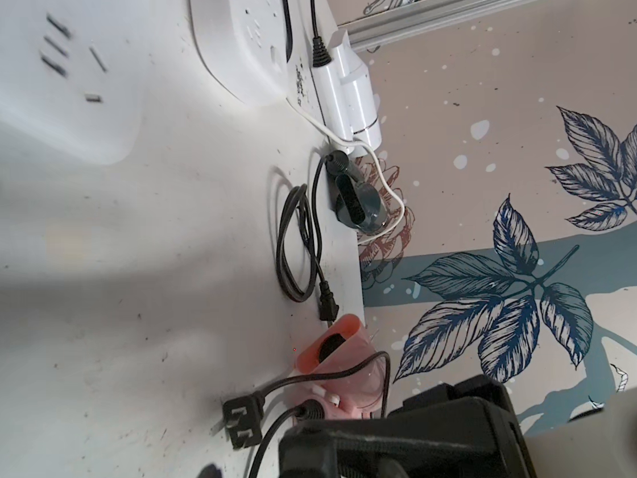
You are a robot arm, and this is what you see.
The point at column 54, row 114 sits 10.5 centimeters from the camera.
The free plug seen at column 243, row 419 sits 22.0 centimeters from the camera.
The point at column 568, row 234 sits 65.6 centimeters from the camera.
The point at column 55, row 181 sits 13.5 centimeters from the camera.
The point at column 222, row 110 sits 26.5 centimeters from the camera.
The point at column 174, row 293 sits 19.3 centimeters from the camera.
